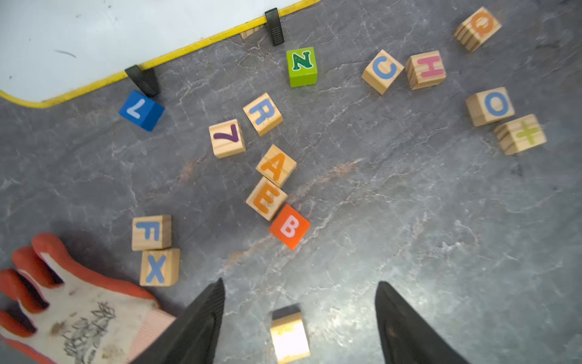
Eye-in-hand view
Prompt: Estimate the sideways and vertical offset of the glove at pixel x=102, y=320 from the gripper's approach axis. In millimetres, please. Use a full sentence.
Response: The in-plane displacement from the gripper axis to the glove at pixel x=102, y=320 amounts to 170mm to the left and 99mm down.

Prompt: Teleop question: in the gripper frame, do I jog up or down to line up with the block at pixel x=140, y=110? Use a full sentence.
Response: In the tool frame, the vertical direction toward the block at pixel x=140, y=110 is up.

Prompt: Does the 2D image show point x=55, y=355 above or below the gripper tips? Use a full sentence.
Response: Point x=55, y=355 appears below the gripper tips in the 2D image.

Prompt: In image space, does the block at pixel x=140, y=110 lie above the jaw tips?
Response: Yes.

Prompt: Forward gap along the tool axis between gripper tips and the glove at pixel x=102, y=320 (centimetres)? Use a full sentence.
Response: Depth-wise, along the approach, the glove at pixel x=102, y=320 lies in front of the fingers by 4.7cm.

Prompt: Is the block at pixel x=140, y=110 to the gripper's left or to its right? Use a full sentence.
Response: To grasp the block at pixel x=140, y=110, the jaws have to slide left.

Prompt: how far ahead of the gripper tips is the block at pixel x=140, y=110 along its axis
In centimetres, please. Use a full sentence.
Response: The fingertips would come level with the block at pixel x=140, y=110 after a forward move of 15.6cm.

